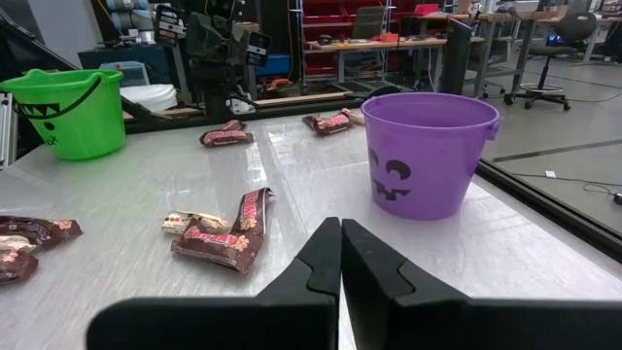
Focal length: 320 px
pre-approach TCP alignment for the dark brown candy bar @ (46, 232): Left by 11.7 inches, then down by 4.6 inches.
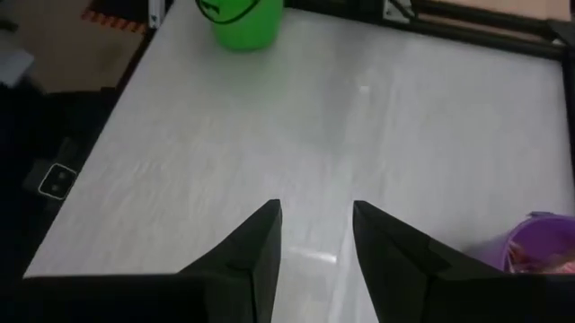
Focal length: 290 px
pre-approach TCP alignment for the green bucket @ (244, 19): Left by 3.0 inches, then up by 4.1 inches.
